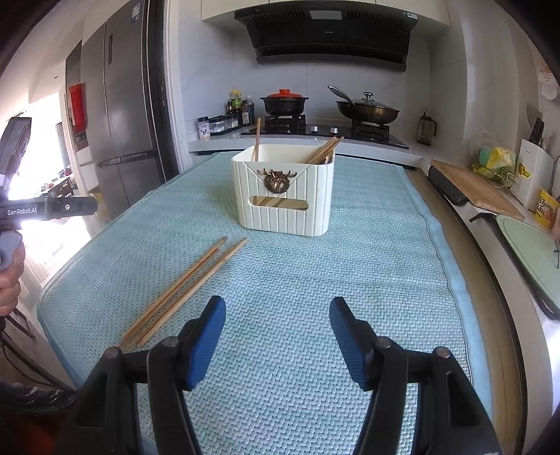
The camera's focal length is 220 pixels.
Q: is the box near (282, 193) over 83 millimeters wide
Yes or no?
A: yes
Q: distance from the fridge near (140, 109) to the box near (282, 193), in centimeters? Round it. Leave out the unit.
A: 103
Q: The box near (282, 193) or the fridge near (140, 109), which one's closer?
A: box
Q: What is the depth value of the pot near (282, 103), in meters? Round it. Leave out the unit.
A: 0.89
